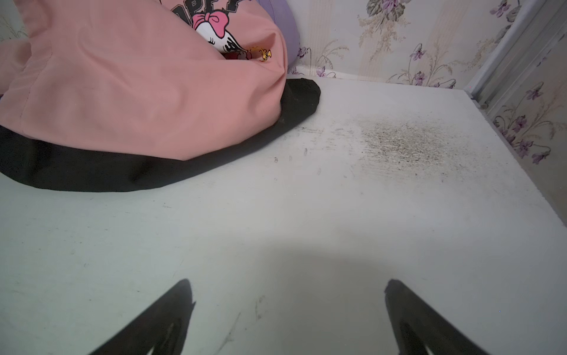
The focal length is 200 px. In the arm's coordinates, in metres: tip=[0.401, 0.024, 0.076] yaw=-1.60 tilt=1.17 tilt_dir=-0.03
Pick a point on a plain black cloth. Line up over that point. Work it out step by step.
Plain black cloth: at (77, 175)
Going straight down, the gripper lands at: (284, 314)
Gap right in the image ≈ -0.215 m
Gap up in the image ≈ 0.113 m
Image right, in the arm's axes = (cos(yaw), sin(yaw)) = (cos(-1.60), sin(-1.60)) = (-0.029, -1.000)
Image up, in the arm's axes = (-sin(yaw), cos(yaw)) = (1.000, -0.029)
Move = gap right * image right + gap up * image up = -0.215 * (-0.029, -1.000) + 0.113 * (1.000, -0.029) = (0.119, 0.212) m
New position = tip + move = (0.401, 0.024) + (0.119, 0.212) = (0.520, 0.236) m
Length of the move = sqrt(0.119^2 + 0.212^2) = 0.243 m
Lined up already (within 0.02 m)? 0.243 >= 0.02, so no
